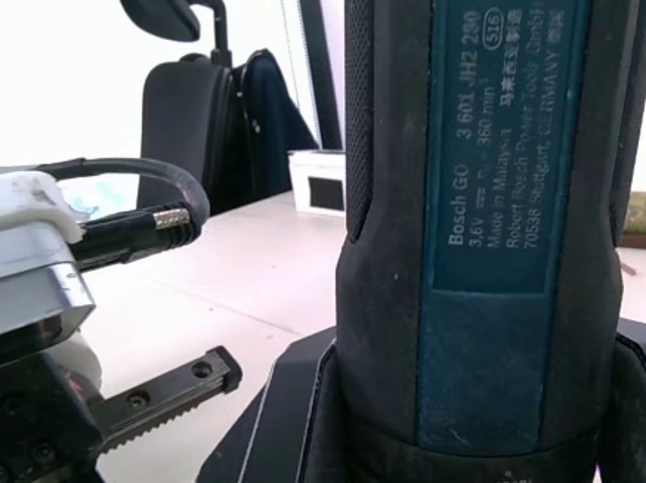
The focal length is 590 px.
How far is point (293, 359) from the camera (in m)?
0.078
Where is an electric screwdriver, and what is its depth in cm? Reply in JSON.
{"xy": [495, 80], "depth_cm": 6.0}
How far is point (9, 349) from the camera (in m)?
0.091
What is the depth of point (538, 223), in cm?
6.3
